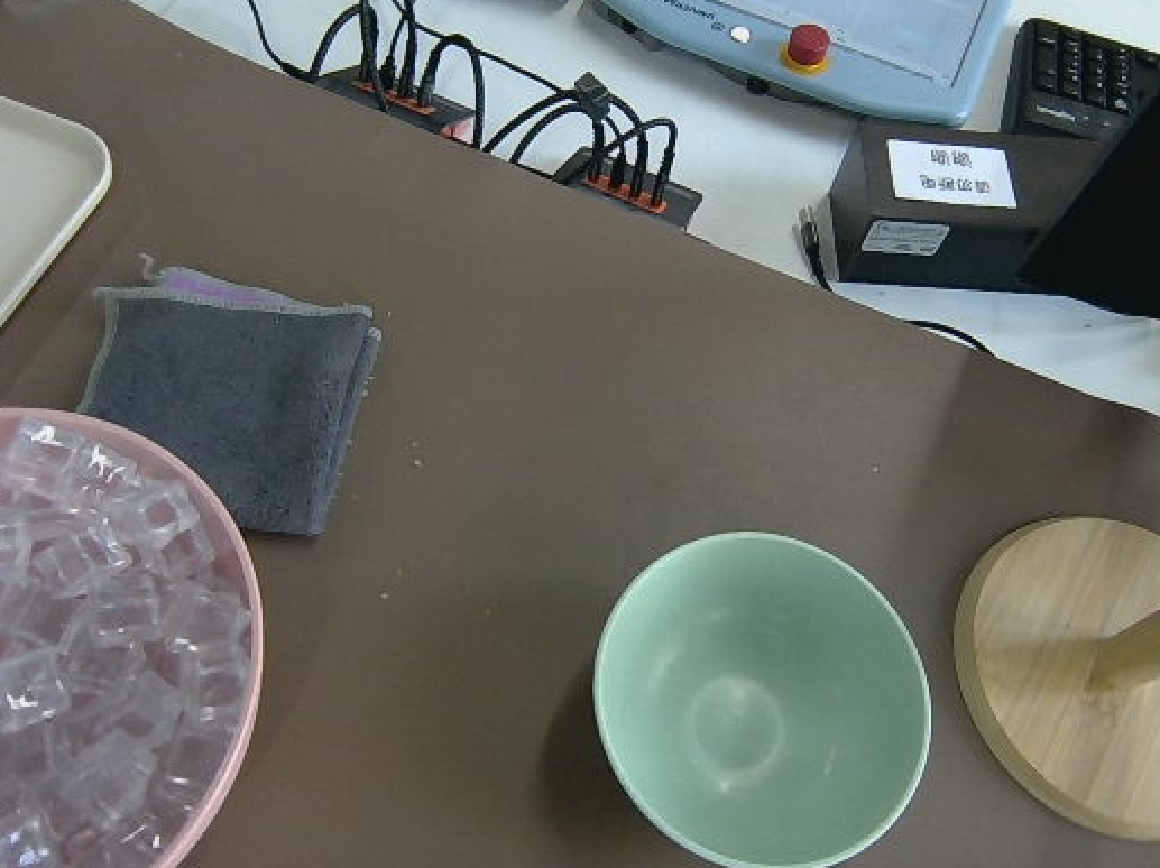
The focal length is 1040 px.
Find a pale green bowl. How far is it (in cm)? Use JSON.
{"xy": [759, 680], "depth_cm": 45.3}
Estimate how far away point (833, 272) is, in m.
0.71
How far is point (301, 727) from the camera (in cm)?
43.9
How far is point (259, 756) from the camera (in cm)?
43.3
